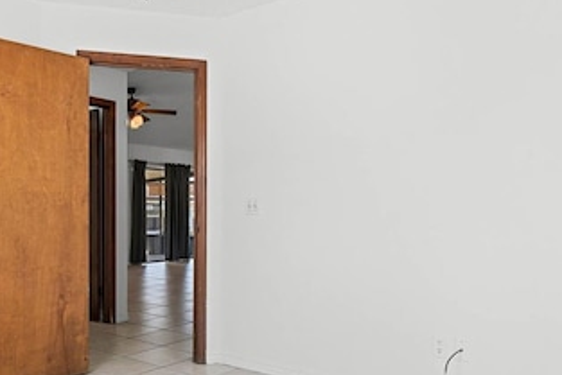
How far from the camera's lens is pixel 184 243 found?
1232cm

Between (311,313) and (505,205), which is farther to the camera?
(311,313)

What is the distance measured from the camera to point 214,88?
4001mm

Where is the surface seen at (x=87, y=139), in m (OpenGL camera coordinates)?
(-1.32, 0.33, -3.52)

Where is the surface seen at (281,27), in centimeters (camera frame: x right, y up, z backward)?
(-2, 107, -375)

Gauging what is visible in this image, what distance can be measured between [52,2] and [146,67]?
756mm

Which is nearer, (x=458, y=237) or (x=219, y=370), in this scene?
(x=458, y=237)

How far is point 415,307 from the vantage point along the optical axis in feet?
10.4

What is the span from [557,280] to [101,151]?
13.2 ft

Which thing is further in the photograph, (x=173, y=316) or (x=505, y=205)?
(x=173, y=316)

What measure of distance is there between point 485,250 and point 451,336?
500mm

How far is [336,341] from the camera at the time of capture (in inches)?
135

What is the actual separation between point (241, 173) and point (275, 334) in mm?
1154

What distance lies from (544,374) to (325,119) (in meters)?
1.82

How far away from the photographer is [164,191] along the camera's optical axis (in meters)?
12.1

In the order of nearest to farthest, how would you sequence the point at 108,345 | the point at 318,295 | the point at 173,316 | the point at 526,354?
the point at 526,354, the point at 318,295, the point at 108,345, the point at 173,316

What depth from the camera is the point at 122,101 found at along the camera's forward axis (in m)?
5.23

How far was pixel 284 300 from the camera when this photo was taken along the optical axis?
366 centimetres

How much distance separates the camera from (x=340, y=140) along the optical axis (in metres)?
3.48

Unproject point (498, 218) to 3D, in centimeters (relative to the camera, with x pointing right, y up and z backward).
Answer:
(109, -16, -297)

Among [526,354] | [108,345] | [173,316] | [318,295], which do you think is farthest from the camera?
[173,316]

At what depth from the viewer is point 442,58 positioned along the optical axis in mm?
3156

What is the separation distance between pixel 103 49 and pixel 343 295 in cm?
232
